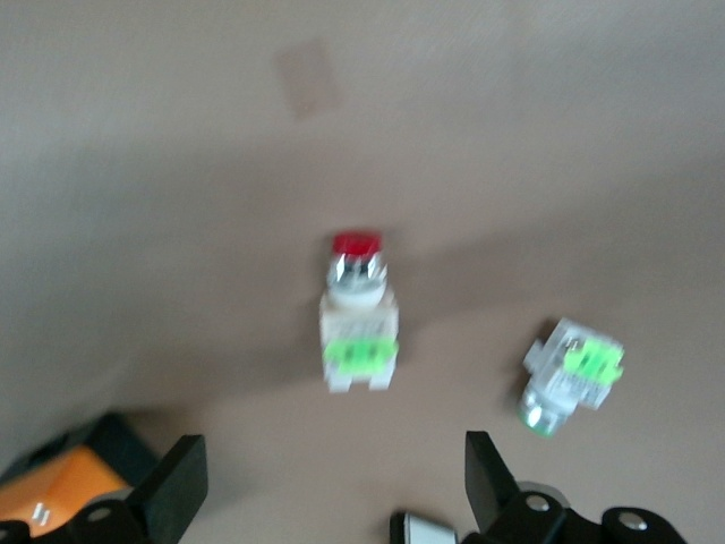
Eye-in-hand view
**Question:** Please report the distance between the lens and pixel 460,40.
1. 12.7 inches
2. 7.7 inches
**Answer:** 2.

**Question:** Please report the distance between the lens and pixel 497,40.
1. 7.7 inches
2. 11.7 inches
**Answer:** 1.

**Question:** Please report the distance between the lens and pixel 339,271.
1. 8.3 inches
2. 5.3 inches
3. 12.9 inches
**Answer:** 1.

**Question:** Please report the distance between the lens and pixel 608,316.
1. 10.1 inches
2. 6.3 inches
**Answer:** 1.

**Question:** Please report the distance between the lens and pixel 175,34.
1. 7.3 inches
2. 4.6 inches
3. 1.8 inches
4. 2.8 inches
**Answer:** 1.

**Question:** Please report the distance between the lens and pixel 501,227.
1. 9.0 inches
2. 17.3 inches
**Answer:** 1.

